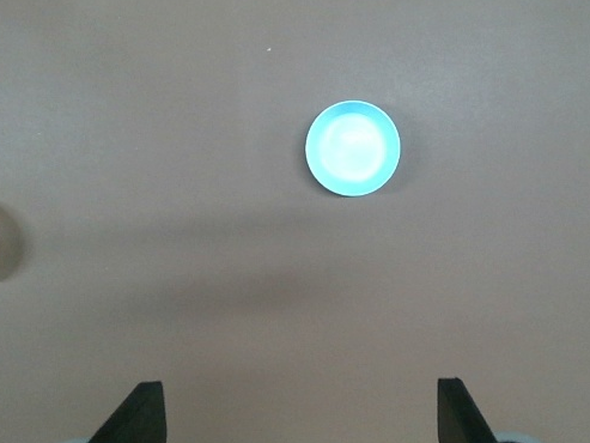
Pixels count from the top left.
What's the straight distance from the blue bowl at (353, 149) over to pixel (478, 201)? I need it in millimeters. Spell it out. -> one hundred eighty-eight millimetres
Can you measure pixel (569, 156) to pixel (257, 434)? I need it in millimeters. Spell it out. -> six hundred seven millimetres
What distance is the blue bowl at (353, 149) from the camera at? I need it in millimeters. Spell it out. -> six hundred twenty-three millimetres
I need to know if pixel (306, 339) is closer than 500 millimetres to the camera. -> no
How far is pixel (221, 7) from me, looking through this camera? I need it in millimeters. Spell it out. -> six hundred eighteen millimetres
